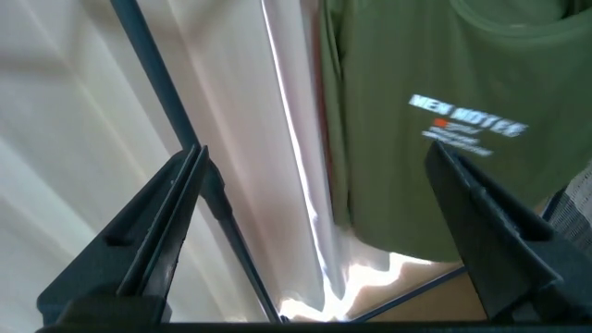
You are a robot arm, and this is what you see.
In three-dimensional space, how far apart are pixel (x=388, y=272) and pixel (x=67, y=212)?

approximately 36.8 inches

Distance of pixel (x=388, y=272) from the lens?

approximately 40.7 inches

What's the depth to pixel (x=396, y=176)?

approximately 22.1 inches

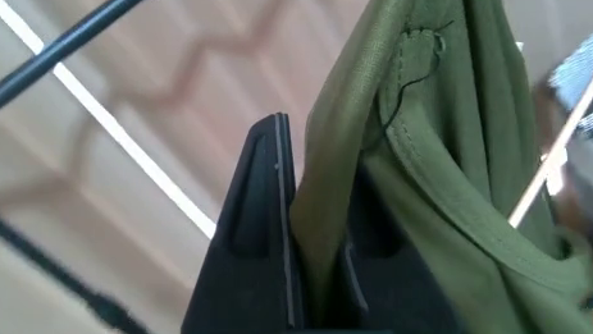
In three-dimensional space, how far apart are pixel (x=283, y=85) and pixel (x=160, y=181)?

approximately 10.3 inches

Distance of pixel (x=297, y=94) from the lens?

approximately 28.9 inches

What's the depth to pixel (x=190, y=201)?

approximately 26.3 inches

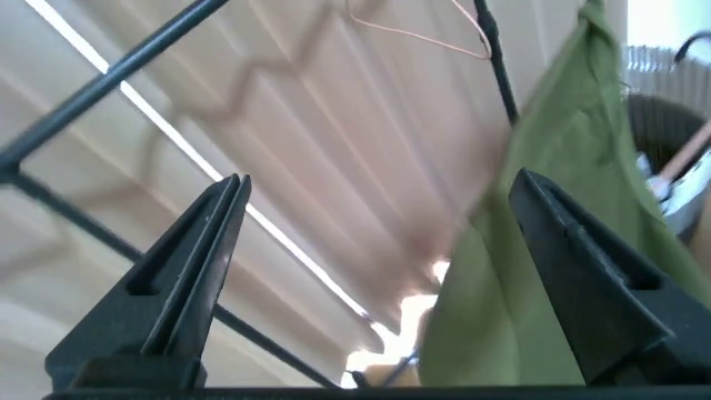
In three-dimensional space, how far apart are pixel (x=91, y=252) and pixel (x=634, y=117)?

approximately 55.7 inches

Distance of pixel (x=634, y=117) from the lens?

approximately 41.7 inches

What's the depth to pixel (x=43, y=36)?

approximately 19.1 inches

